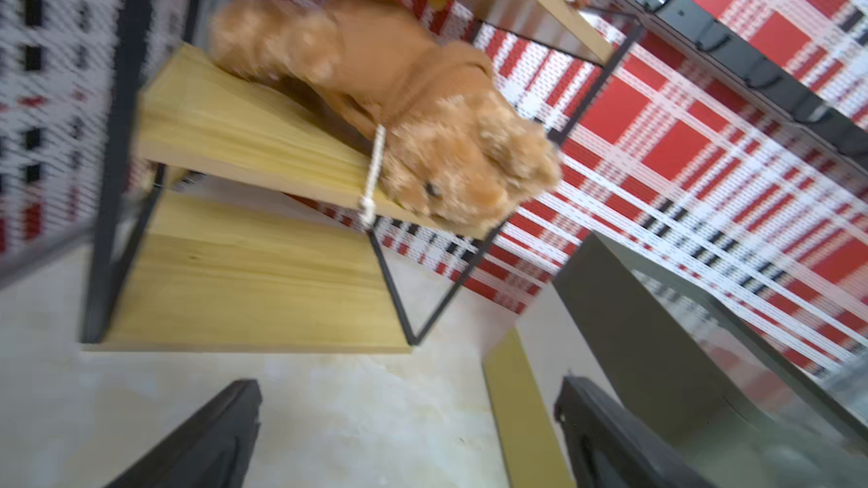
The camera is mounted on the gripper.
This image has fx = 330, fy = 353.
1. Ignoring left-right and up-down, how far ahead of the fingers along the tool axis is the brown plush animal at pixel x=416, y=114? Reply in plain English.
I'd say 17.6 centimetres.
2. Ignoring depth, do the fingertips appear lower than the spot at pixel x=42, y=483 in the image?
No.
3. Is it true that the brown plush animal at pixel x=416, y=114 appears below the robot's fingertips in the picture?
No.
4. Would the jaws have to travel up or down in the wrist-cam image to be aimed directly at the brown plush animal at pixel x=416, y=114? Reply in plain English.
Up, toward the brown plush animal at pixel x=416, y=114.
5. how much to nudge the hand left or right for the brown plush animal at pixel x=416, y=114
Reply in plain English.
Roughly 0.6 centimetres right.
